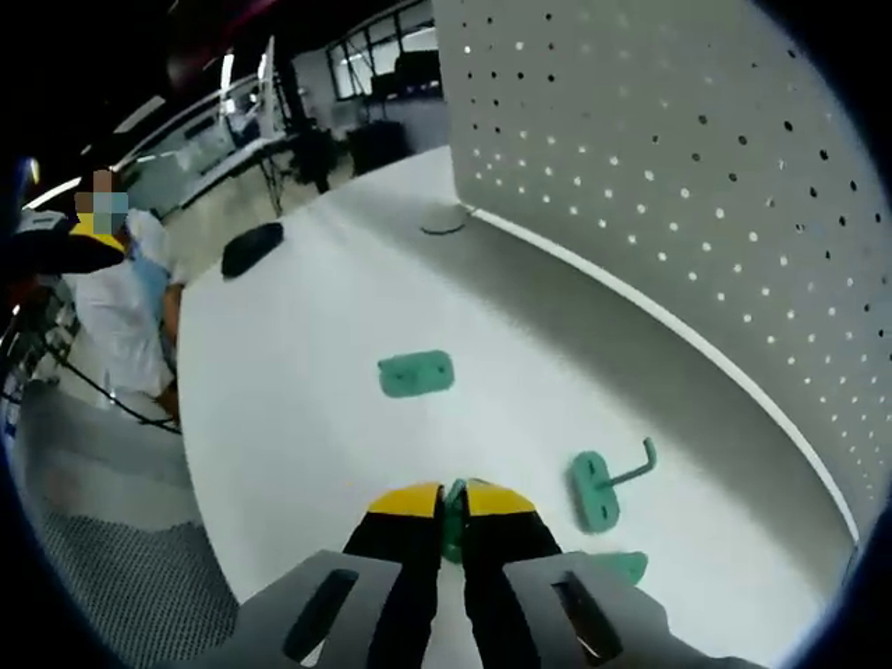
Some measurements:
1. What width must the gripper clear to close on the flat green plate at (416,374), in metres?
0.025 metres
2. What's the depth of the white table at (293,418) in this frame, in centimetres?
17.2 centimetres
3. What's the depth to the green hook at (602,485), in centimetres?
12.3 centimetres
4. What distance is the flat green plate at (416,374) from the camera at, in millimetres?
173 millimetres
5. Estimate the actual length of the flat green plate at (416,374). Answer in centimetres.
4.6 centimetres
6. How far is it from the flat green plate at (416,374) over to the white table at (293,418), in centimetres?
9.0 centimetres
